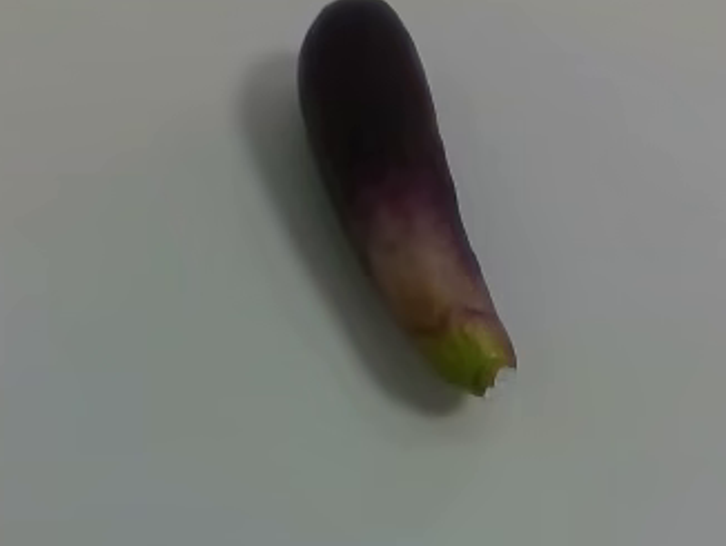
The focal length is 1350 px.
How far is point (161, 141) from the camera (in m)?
0.480
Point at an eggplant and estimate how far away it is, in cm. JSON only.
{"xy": [397, 179], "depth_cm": 41.6}
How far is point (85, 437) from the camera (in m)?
0.412
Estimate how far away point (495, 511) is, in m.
0.396
